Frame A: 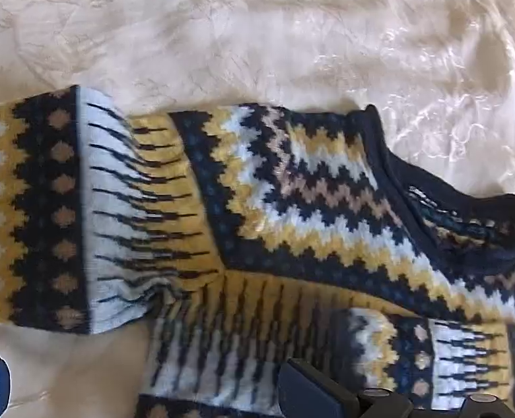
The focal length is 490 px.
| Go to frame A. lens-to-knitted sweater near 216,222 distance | 0.286 m |
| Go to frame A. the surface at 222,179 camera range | 0.300 m |
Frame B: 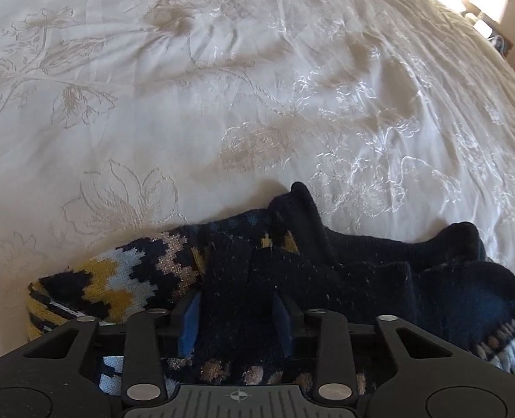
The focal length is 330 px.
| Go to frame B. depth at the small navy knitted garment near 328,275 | 0.160 m |
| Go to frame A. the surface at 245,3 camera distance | 0.387 m |
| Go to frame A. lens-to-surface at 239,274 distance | 0.276 m |
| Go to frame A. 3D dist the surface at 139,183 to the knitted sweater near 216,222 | 0.050 m |
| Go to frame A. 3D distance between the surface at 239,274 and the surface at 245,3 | 0.236 m |
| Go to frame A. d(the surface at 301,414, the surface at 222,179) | 0.194 m |
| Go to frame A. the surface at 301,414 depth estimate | 0.123 m |
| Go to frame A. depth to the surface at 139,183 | 0.269 m |
